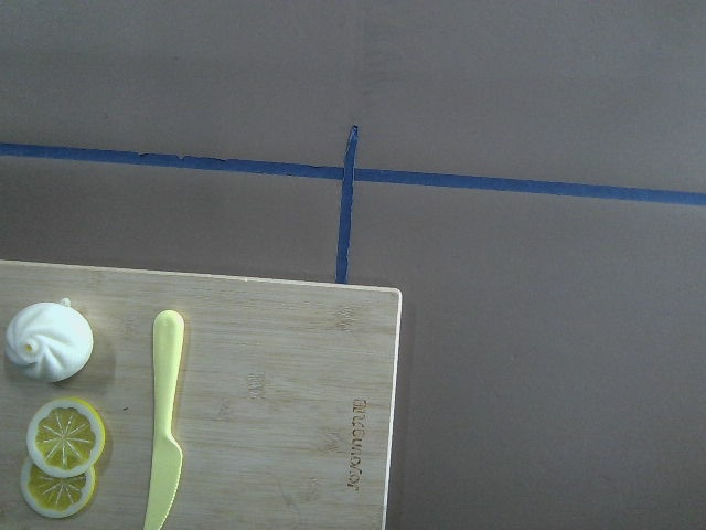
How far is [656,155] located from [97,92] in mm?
446

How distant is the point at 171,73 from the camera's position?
16.01 inches

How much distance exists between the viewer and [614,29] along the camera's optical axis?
404mm

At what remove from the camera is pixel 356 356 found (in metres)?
0.391

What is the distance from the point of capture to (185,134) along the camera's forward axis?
407 mm

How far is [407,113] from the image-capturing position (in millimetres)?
406

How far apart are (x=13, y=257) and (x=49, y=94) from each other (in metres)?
0.133

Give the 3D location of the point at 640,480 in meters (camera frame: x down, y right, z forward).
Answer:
(0.170, 0.229, 0.407)

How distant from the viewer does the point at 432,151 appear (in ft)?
1.332

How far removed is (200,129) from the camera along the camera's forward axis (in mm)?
407

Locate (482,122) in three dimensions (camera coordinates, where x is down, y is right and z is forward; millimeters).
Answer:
(-115, 102, 406)

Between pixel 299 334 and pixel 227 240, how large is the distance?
0.094 meters

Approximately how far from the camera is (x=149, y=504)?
1.285 ft

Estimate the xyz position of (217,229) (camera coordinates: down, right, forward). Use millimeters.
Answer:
(-31, -108, 407)

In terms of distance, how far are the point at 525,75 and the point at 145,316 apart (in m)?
0.351

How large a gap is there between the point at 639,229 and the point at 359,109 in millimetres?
241

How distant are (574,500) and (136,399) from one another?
35.3cm

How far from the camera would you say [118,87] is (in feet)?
1.335
